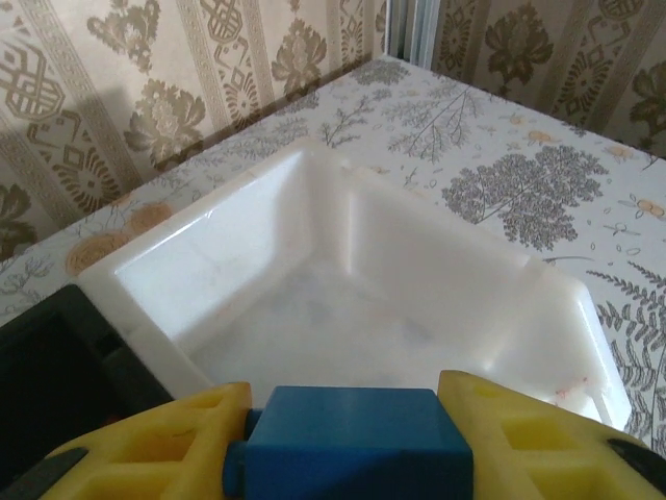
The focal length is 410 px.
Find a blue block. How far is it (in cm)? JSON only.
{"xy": [346, 443], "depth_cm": 6.7}
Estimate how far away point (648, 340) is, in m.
0.211
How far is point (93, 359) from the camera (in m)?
0.132
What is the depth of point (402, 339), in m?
0.213
